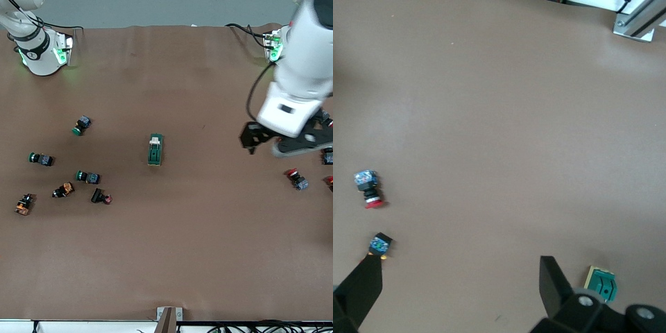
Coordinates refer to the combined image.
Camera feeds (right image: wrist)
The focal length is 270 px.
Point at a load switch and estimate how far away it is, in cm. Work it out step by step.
Position in the image: (601, 283)
Edges: (597, 292), (608, 271)
Apparent size = √((608 - 597)² + (292 - 271)²) = 24 px
Real size ≈ 4.9 cm
Depth = focal length · real size / apparent size = 270 · 4.9 / 24 = 55.1 cm
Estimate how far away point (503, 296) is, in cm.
58.5
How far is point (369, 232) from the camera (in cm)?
58.5
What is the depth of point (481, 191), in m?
0.58
